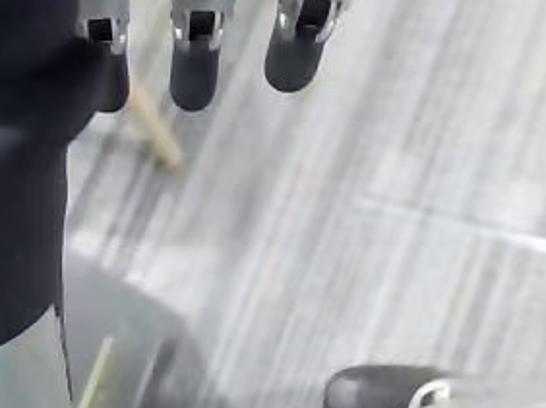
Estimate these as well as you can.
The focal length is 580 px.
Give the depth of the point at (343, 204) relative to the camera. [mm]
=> 633mm or so.
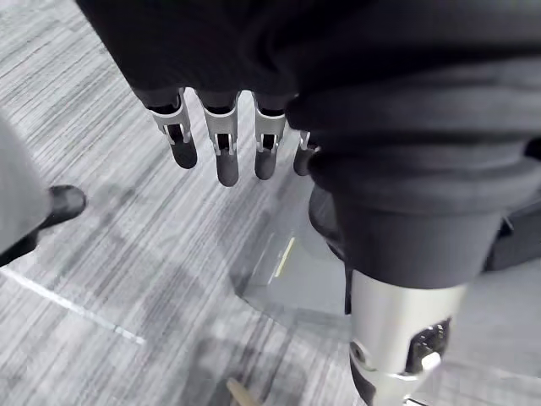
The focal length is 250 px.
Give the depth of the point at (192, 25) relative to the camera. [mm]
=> 62mm or so.
